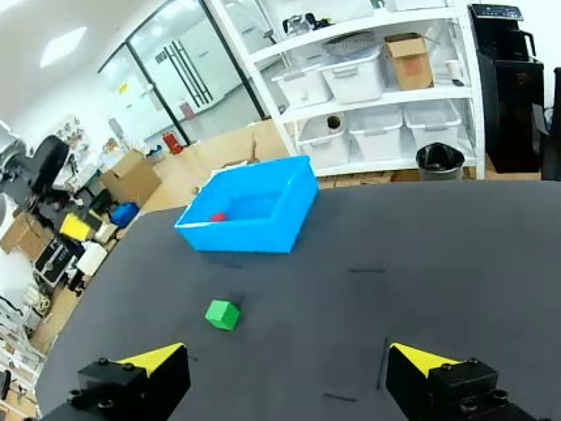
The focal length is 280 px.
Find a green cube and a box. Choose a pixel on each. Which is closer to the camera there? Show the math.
Green cube: pixel (221, 317), depth ≈ 34.4 cm
Box: pixel (251, 230), depth ≈ 39.9 cm
Compare the depths: 34.4 < 39.9
Answer: green cube
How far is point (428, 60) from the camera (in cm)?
95.1
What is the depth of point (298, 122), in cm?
171.0
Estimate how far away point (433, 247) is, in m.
0.324
